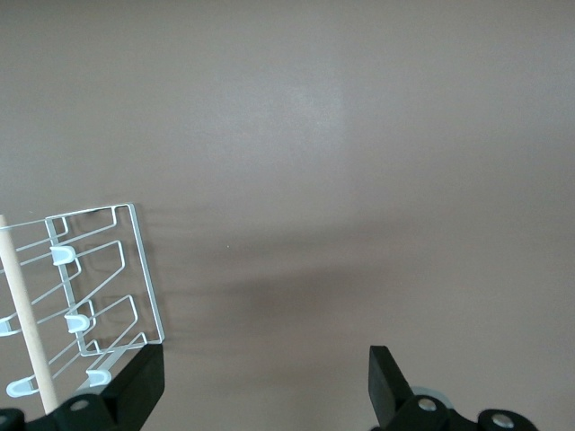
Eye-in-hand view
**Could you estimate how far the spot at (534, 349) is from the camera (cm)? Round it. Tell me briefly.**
That's 56 centimetres.

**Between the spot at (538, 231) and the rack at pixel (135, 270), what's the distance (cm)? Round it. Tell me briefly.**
Approximately 62 centimetres.

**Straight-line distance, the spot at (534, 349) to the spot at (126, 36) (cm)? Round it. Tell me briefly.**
approx 79 centimetres

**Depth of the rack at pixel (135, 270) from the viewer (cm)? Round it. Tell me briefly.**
Approximately 54 centimetres.

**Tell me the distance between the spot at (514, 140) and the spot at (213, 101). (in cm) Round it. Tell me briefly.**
About 44 centimetres, straight-line.

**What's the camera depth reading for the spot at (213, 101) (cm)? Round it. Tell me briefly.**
Depth: 50 centimetres.

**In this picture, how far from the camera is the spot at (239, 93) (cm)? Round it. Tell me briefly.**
Roughly 50 centimetres.

